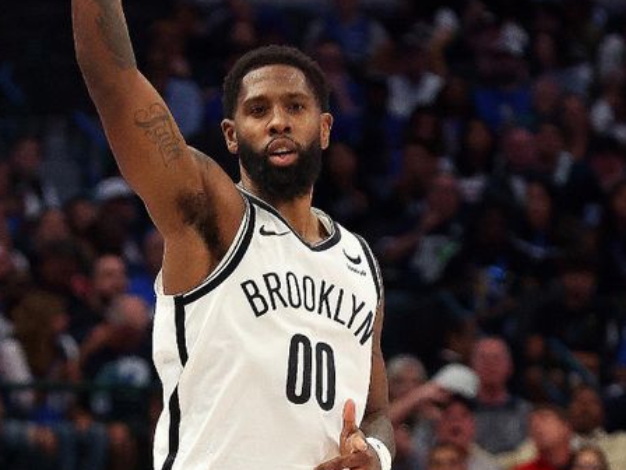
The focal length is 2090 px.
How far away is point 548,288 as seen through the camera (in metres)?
13.7

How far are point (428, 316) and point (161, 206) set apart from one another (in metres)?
7.99

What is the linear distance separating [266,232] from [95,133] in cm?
1147

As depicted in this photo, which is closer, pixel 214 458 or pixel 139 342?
pixel 214 458

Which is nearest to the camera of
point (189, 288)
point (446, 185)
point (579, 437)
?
point (189, 288)

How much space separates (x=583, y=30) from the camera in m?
17.2

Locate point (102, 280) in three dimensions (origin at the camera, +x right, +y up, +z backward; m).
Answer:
(-1.31, -0.28, -12.97)

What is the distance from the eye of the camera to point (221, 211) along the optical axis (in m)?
5.24

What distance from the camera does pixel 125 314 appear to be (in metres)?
12.5

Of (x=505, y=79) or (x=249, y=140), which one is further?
(x=505, y=79)

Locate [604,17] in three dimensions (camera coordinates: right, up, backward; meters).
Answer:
(2.43, 1.81, -17.48)

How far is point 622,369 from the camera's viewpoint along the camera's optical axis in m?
12.8

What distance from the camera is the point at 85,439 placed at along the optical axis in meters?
12.0

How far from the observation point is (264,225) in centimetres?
534

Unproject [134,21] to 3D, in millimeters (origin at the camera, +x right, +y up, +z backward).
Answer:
(-1590, 1901, -18689)

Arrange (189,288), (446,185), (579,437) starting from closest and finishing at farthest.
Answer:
(189,288), (579,437), (446,185)

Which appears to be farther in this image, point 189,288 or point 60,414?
point 60,414

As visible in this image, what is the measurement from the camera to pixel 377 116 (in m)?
16.0

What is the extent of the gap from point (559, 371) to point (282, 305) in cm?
793

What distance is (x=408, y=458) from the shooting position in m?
11.9

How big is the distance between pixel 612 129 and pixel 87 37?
36.8ft

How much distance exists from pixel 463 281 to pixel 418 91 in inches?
118

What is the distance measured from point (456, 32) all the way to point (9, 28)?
4.30m
